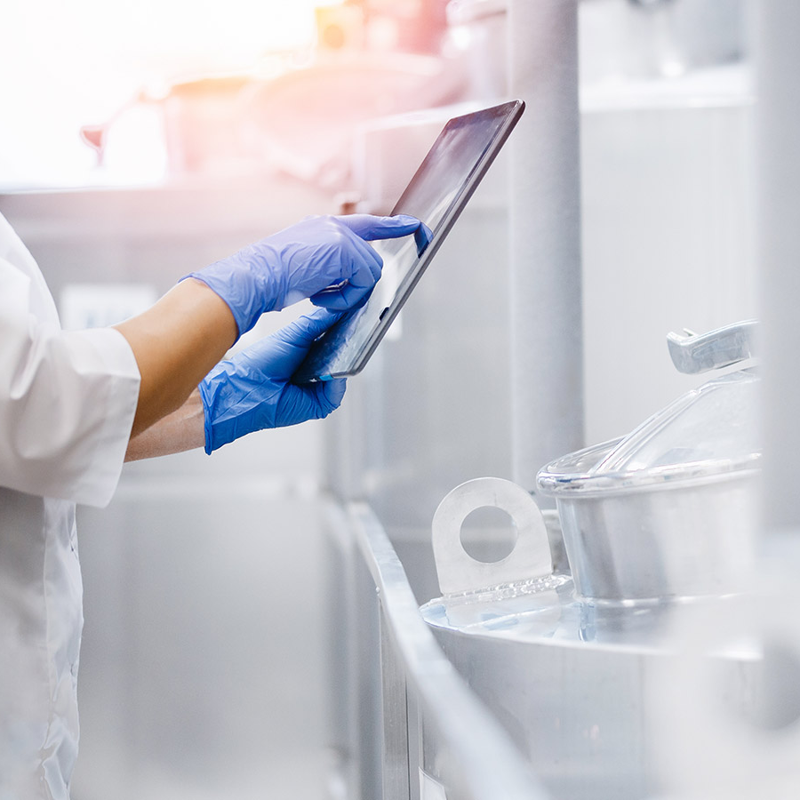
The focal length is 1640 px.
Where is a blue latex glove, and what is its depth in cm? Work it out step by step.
Position in the image: (303, 265)
Edge pixels: (187, 276), (420, 225)
Size in pixels = √((420 − 187)² + (276 − 225)²) = 239 px
True size ≈ 17.1 cm
Depth = focal length × true size / size in pixels = 1640 × 17.1 / 239 = 117.3 cm
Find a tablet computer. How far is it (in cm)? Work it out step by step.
Position in the image: (416, 251)
Edge pixels: (314, 381), (516, 100)
Size in pixels = √((516 − 314)² + (381 − 100)²) = 346 px
True size ≈ 24.7 cm
Depth = focal length × true size / size in pixels = 1640 × 24.7 / 346 = 117.1 cm
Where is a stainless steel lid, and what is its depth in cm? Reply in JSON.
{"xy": [733, 407], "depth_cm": 114.7}
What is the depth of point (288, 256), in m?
1.162
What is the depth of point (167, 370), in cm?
103.4
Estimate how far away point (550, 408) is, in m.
1.432
